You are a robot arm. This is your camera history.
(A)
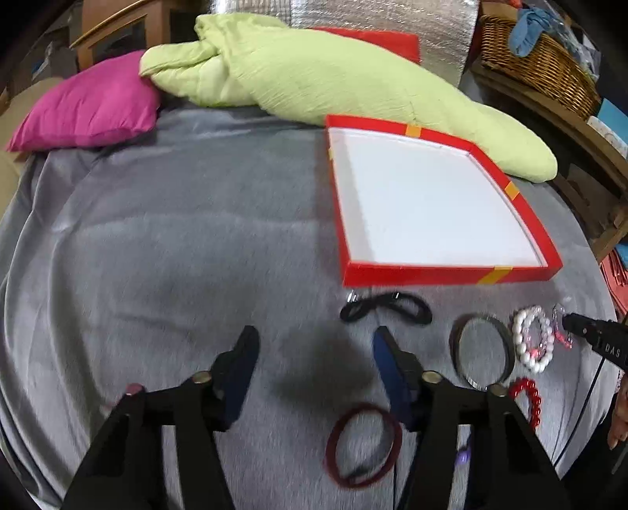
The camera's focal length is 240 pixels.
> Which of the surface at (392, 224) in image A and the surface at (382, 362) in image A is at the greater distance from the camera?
the surface at (392, 224) in image A
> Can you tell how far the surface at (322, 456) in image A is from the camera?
10.6 centimeters
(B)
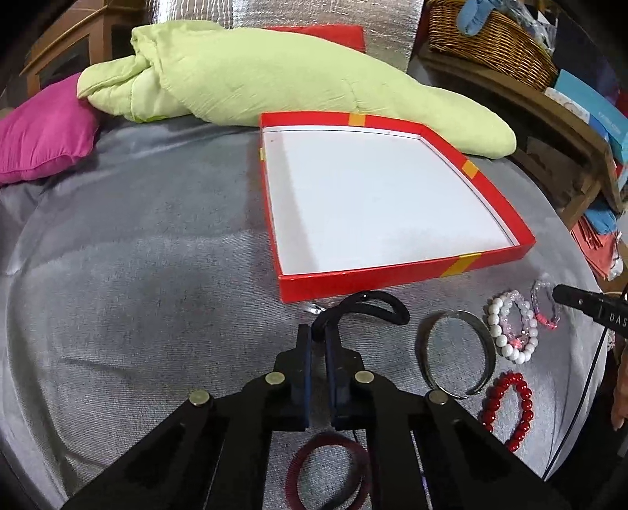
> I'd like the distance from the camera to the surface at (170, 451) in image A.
9.6 centimeters
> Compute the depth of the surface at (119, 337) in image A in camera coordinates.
13.2 centimeters
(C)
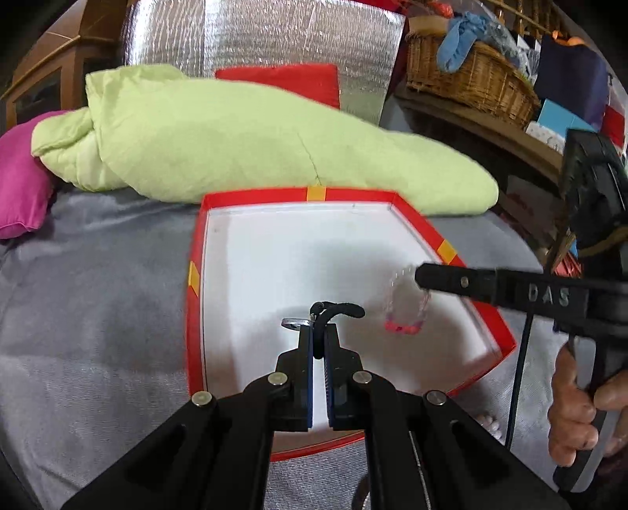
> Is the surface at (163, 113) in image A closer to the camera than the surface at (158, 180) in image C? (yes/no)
no
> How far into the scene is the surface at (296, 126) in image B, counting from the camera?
29.6 centimeters
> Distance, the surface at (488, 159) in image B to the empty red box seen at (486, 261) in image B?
40.0 centimeters
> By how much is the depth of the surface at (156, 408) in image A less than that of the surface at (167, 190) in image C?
18.8 centimeters
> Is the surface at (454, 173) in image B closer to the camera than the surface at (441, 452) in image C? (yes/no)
no
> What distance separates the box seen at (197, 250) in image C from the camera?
19.9 centimeters
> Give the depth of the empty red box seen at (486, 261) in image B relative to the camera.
17.1 centimeters
